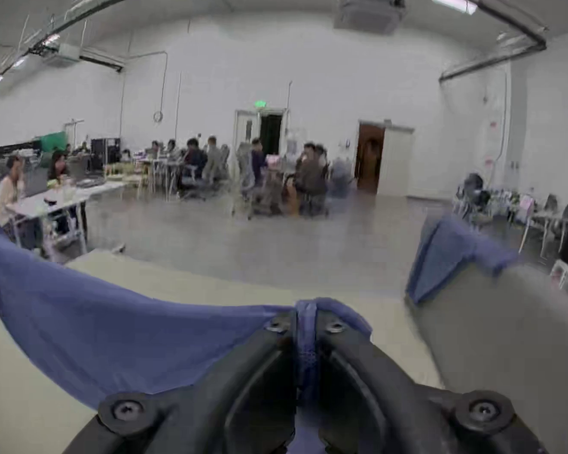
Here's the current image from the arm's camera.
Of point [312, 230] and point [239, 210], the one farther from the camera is point [239, 210].
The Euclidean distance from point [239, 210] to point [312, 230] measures 1.43m.
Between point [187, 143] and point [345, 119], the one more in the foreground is point [187, 143].
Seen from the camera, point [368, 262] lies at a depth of 2.83m.
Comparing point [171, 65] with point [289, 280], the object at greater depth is point [171, 65].
